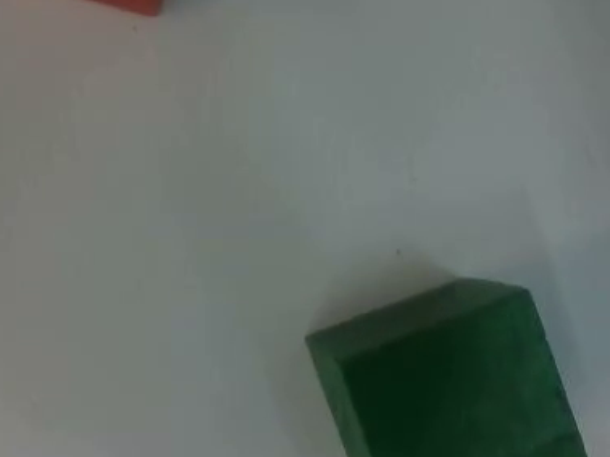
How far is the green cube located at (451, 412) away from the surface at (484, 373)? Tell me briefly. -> I get 1.2 cm.
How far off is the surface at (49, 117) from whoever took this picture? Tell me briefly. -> It's 26.9 cm away.
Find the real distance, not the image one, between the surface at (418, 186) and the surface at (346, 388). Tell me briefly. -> Estimated: 7.5 cm.
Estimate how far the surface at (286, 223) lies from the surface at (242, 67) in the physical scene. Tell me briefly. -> Just about 4.5 cm.
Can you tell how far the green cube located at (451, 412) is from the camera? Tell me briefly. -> I'd estimate 23.3 cm.
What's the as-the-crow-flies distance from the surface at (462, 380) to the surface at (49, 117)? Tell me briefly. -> They're about 13.0 cm apart.
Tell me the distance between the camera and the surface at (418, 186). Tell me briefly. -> It's about 28.3 cm away.
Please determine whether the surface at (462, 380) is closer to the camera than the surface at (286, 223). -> yes
